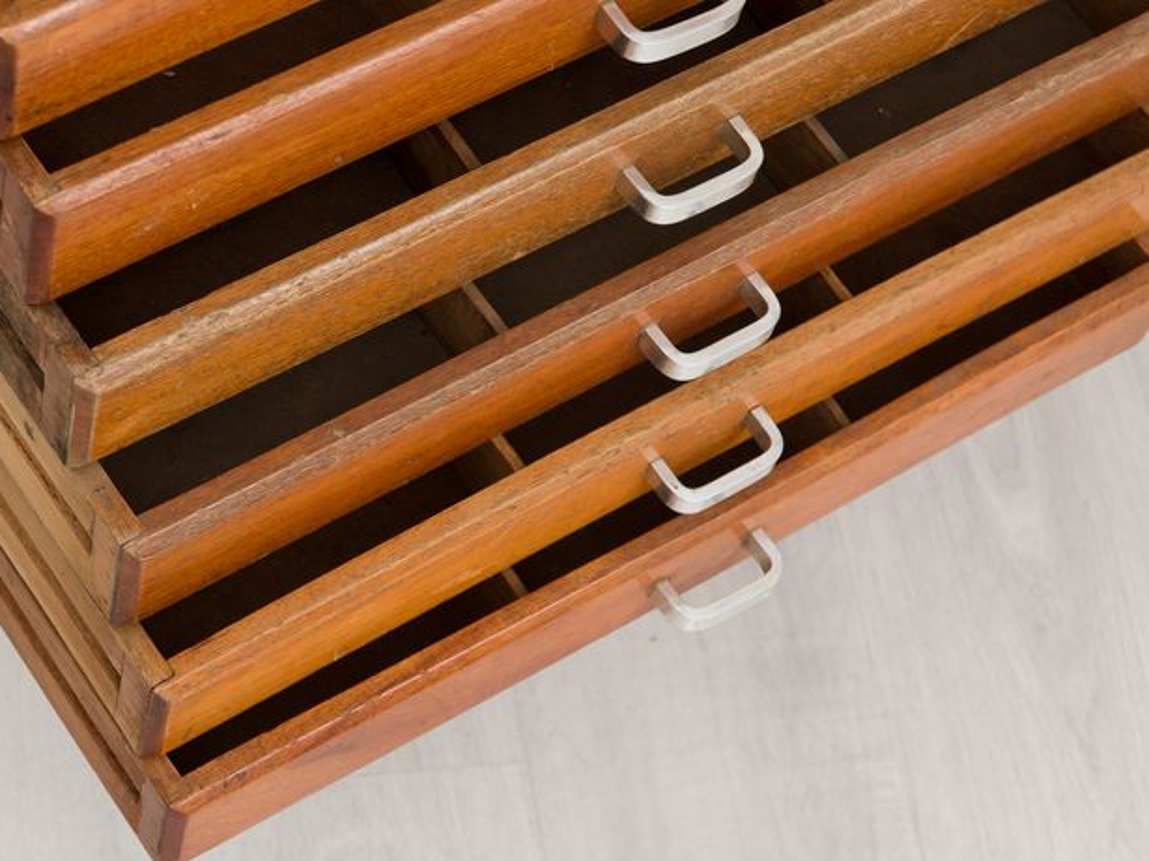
**How long does the metal drawer handle at (x=723, y=348) measure from end to end? I need it in m.**
roughly 0.06 m

